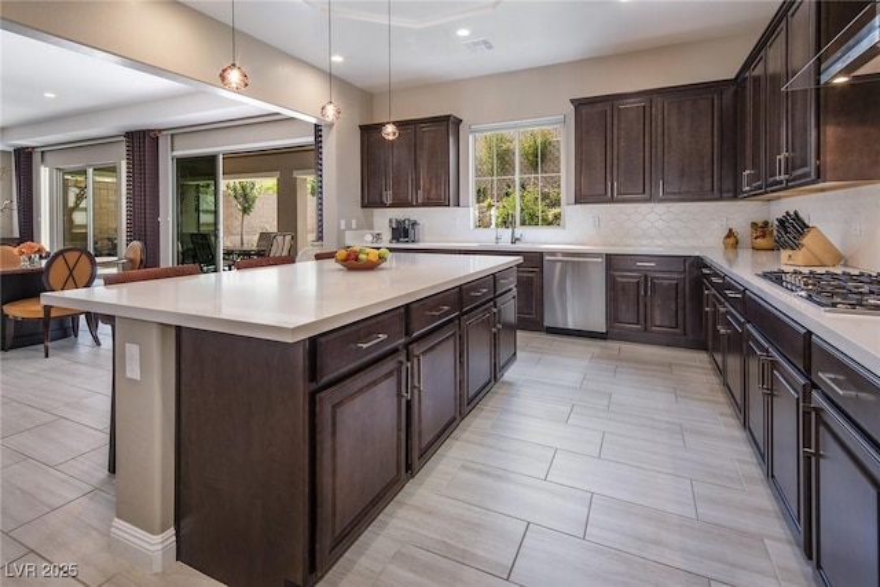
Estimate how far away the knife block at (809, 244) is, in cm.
297.1
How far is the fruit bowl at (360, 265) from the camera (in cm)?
268.0
